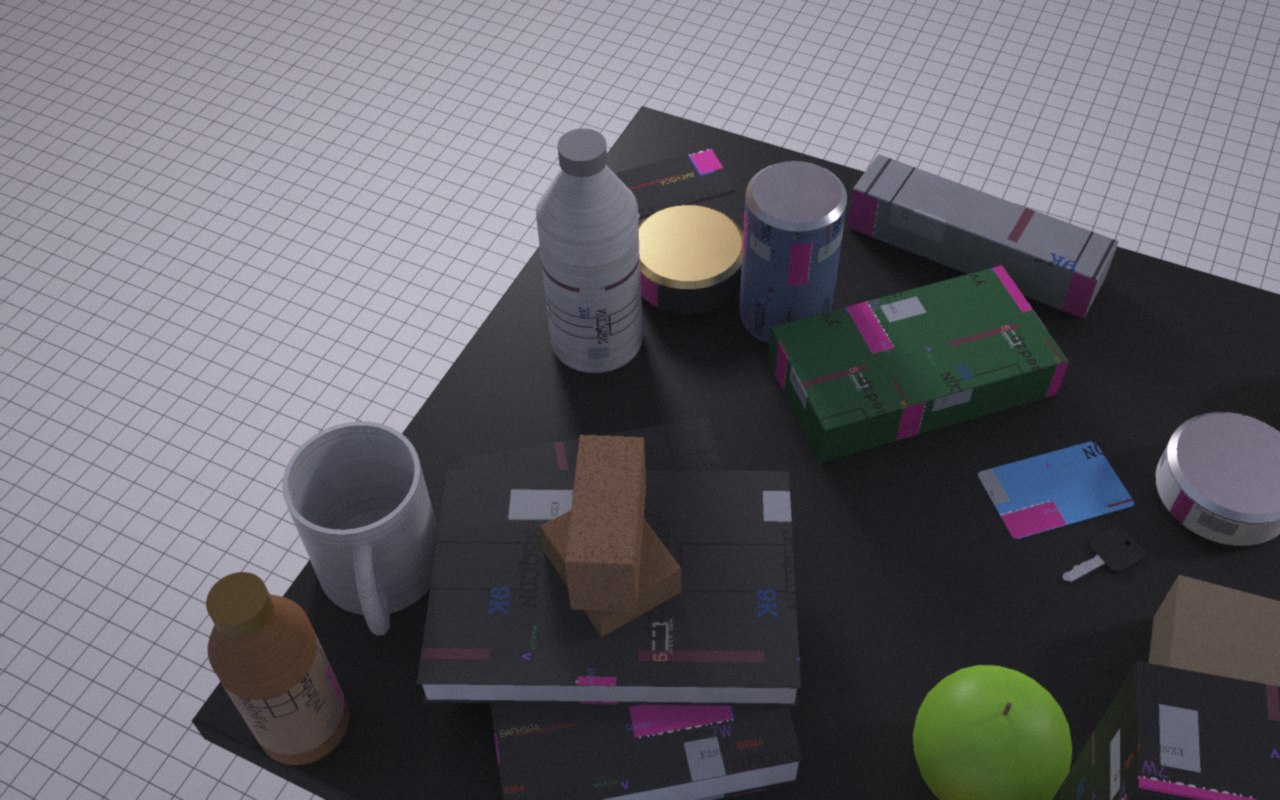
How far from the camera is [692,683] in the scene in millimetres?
706

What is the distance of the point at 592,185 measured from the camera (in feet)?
2.631

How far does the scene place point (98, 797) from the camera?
4.926 ft

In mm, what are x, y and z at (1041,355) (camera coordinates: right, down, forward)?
(268, -30, 867)

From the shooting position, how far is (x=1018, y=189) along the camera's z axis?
6.838ft

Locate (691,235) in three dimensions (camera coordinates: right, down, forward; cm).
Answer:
(3.8, -12.0, 94.7)

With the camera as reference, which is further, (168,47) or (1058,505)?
(168,47)

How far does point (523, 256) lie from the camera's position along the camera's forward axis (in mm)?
2019

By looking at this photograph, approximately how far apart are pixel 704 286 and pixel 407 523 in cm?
29.1

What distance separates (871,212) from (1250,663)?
41.8 centimetres

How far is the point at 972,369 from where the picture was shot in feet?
2.824

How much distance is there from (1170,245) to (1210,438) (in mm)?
1287

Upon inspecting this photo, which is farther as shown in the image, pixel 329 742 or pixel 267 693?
pixel 329 742

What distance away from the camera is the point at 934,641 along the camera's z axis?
2.562 ft

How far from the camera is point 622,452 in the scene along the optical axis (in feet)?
2.318

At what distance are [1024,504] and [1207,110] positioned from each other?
1.625 m

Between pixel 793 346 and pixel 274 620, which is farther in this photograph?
pixel 793 346
